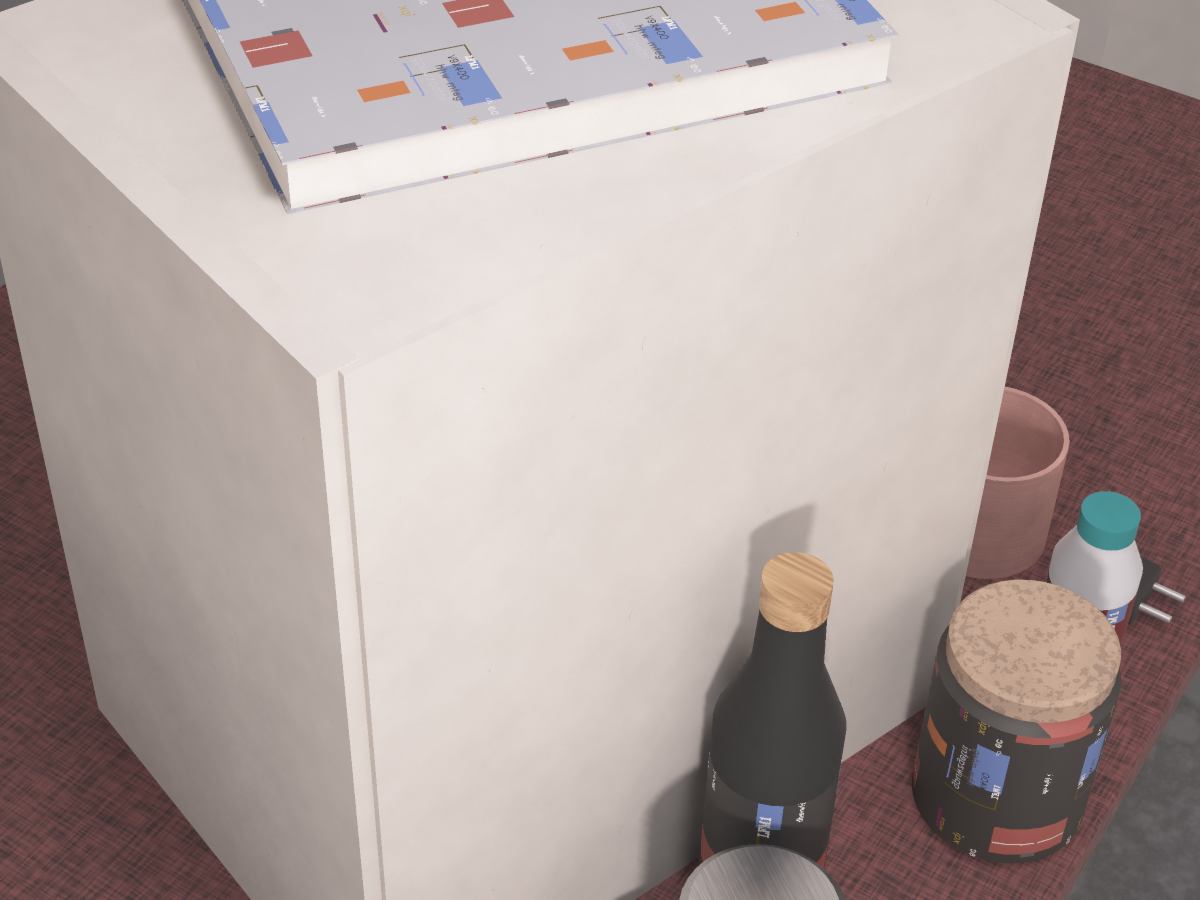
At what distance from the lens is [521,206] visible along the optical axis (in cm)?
75.2

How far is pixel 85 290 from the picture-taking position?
832 mm

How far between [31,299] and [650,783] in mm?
354

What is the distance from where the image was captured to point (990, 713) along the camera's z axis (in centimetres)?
98.5

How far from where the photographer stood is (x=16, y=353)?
1322 mm

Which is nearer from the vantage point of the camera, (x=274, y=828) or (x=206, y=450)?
(x=206, y=450)

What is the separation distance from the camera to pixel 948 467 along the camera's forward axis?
3.246ft

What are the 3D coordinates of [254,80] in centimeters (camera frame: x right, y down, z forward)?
(-12.6, -13.5, 76.7)

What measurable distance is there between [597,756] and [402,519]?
8.91 inches

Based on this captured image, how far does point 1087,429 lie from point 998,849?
13.58 inches

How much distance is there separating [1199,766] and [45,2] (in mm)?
1604

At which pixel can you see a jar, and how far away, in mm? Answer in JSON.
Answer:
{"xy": [1016, 720], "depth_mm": 981}

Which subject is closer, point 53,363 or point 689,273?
point 689,273

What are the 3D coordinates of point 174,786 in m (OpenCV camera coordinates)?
(-0.214, 0.169, 1.054)

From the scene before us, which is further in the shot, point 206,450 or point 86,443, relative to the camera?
point 86,443

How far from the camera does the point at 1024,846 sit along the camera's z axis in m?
1.038

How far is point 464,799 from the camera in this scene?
34.55 inches

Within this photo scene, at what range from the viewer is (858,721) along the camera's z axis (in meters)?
1.083
